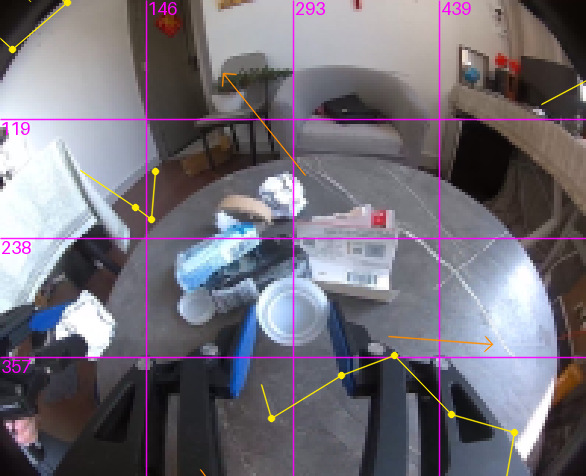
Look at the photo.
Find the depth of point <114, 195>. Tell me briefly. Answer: The depth is 151.3 centimetres.
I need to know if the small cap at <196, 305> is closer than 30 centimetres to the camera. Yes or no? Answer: Yes.
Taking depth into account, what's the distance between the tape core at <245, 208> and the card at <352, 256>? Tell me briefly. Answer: It comes to 10.1 centimetres.
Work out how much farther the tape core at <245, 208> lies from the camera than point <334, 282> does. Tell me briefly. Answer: Roughly 3.5 centimetres farther from the camera.
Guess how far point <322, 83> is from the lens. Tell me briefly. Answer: Estimated at 107.2 centimetres.
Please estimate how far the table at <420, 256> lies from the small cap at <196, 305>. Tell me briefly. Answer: Looks like 20.1 centimetres.
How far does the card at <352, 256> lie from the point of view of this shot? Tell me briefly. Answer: The camera is 17.0 centimetres from the card at <352, 256>.
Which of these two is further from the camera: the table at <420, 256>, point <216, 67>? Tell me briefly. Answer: The farther one is point <216, 67>.
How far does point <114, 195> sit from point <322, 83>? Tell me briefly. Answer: 189.3 centimetres
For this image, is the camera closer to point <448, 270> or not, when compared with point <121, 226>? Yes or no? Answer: Yes.
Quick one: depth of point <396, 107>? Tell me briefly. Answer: It's 86.4 centimetres away.
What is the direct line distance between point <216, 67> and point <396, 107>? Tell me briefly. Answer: About 131.3 centimetres.
